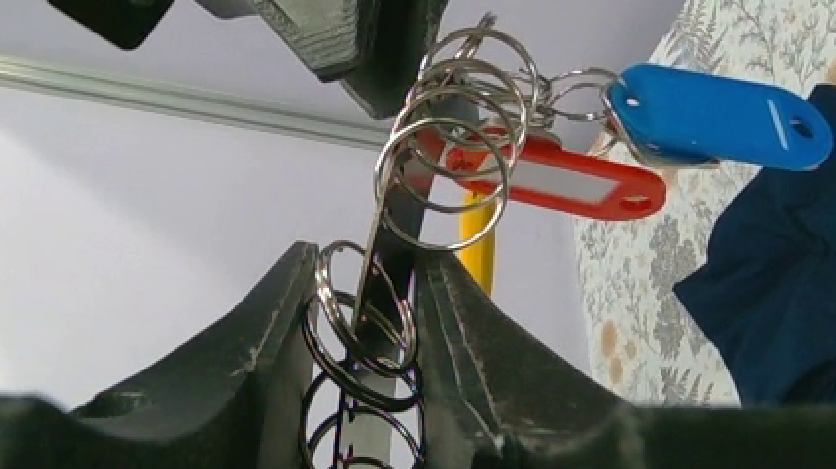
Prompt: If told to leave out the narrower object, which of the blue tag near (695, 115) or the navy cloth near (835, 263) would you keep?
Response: the navy cloth

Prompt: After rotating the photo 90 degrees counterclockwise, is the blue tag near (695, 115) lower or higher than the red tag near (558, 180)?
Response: higher

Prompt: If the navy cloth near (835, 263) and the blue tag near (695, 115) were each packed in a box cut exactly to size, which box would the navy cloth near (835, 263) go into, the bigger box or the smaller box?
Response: the bigger box

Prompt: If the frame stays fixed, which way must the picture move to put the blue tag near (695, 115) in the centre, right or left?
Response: left

